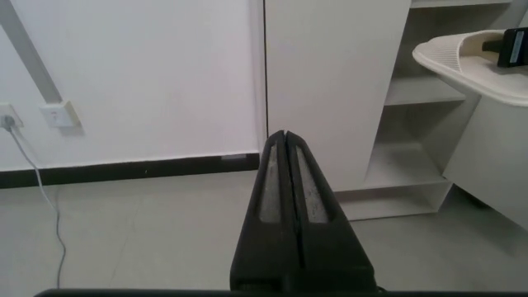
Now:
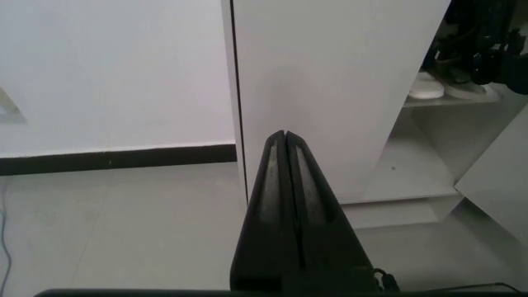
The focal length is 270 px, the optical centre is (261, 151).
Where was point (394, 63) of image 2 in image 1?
[375, 65]
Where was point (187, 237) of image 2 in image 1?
[216, 230]
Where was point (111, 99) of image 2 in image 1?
[156, 115]
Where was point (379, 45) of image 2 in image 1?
[363, 53]
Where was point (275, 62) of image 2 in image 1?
[294, 66]
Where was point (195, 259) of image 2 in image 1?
[224, 247]
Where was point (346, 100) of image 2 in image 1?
[345, 94]
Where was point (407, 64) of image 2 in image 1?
[384, 66]
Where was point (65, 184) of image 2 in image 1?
[108, 191]
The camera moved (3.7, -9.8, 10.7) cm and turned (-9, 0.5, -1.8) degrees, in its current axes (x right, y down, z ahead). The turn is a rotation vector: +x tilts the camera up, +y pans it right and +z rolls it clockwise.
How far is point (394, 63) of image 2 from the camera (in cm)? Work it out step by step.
Same point in image 1: (375, 65)
Lens distortion: small
Corrected for the turn = (375, 65) rotated by (9, -0.5, 1.8) degrees = (383, 20)
Parallax in y = 20 - 63 = -43 px
Pixels from centre = 20 - 151 = -131 px
Depth = (focal length * move down - pixels from centre * move ahead) / parallax = (270 * (-9.8) - (-131) * 10.7) / (-43) = (-2646 - (-1401.7)) / (-43) = -1244.3 / (-43) = 28.9 cm
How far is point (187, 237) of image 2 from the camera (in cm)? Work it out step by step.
Same point in image 1: (216, 230)
Lens distortion: small
Corrected for the turn = (216, 230) rotated by (9, -0.5, 1.8) degrees = (213, 184)
Parallax in y = 184 - 237 = -53 px
Pixels from centre = 184 - 151 = 33 px
Depth = (focal length * move down - pixels from centre * move ahead) / parallax = (270 * (-9.8) - 33 * 10.7) / (-53) = (-2646 - 353.1) / (-53) = -2999.1 / (-53) = 56.6 cm
